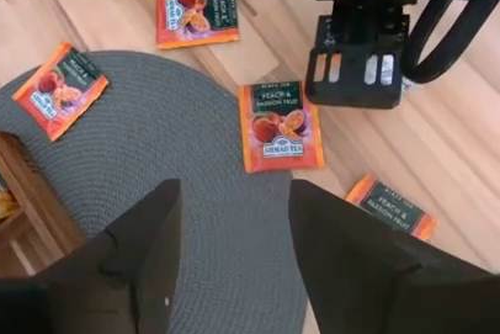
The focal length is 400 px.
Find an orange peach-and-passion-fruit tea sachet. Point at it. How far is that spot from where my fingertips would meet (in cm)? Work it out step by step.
Where the fingertips would meet: at (239, 196), depth ≈ 10.9 cm
Orange peach-and-passion-fruit tea sachet: at (58, 94), depth ≈ 37.6 cm
Ahead = object depth − fingertip depth = 37.6 − 10.9 = 26.7 cm
Right of the fingertips ≈ -14.5 cm
Down from the fingertips ≈ -5.1 cm
Total distance = √(ahead² + right² + down²) = √(26.7² + (-14.5)² + (-5.1)²) = 30.8 cm
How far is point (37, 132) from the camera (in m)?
0.38
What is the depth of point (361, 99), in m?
0.24
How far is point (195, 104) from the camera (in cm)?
35.6
